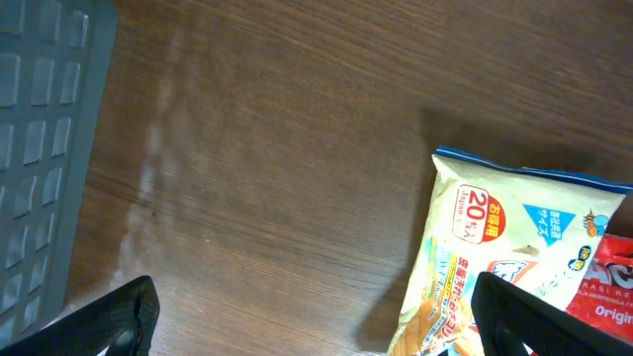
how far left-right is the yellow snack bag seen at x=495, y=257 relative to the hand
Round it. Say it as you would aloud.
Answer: twelve centimetres right
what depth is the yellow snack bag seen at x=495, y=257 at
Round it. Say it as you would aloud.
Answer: twenty-two centimetres
